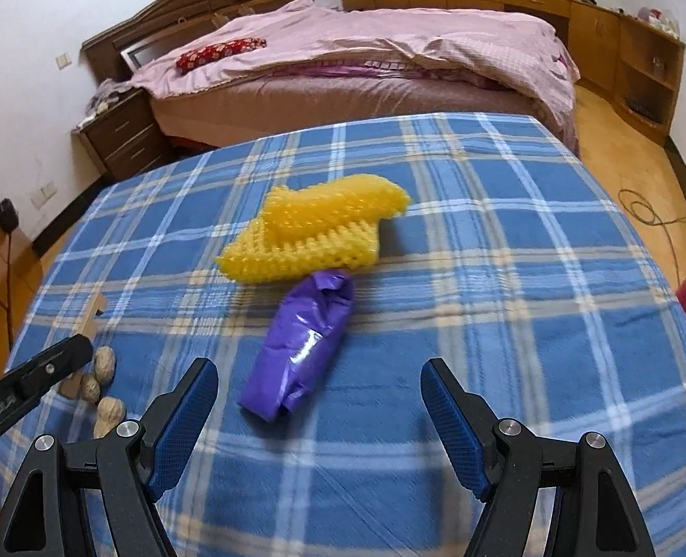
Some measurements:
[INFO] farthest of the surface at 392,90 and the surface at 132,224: The surface at 392,90.
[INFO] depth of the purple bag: 5.3 in.
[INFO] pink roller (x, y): Not in the image.
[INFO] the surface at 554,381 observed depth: 4.8 in.
